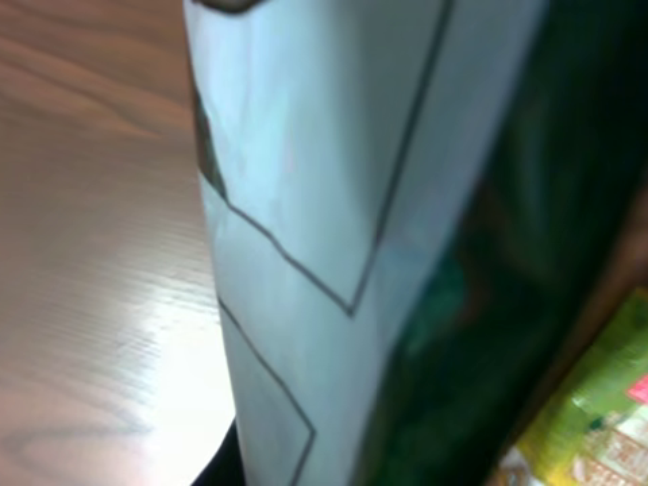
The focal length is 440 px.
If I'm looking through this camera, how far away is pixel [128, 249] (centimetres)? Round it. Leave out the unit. 25
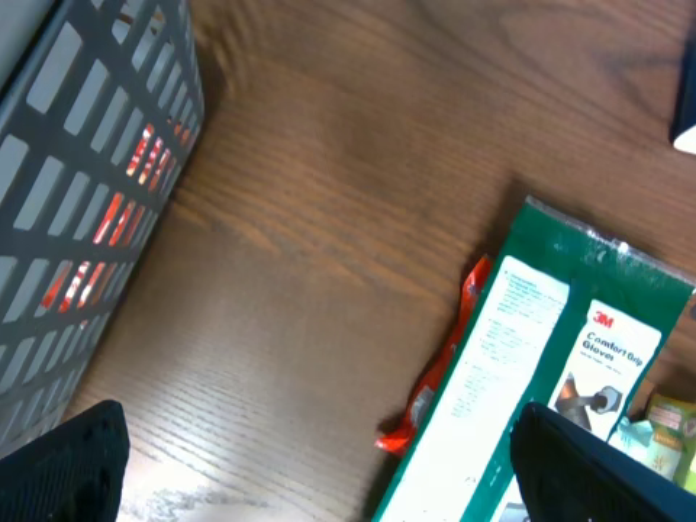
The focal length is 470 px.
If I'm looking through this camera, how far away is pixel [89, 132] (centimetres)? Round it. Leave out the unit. 16
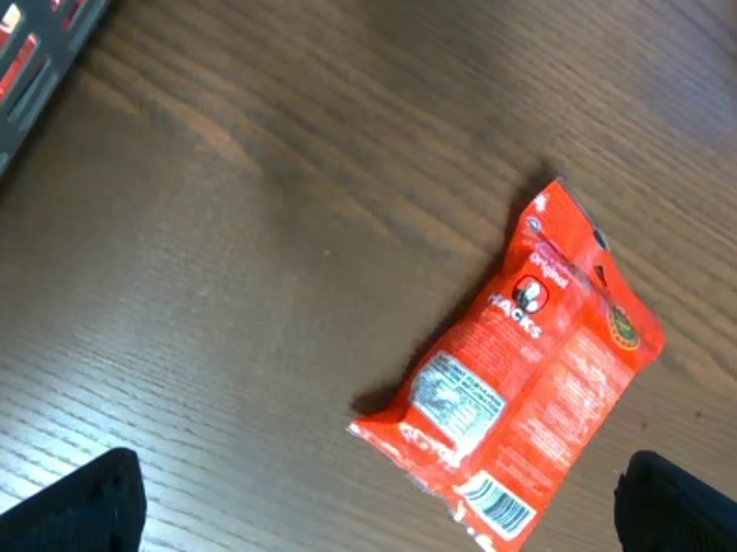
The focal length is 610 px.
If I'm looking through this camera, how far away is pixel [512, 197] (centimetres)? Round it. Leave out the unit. 33
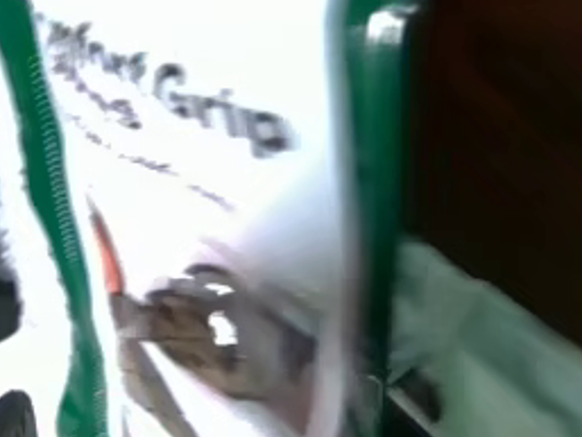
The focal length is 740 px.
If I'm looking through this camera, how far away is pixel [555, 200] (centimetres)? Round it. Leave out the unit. 11
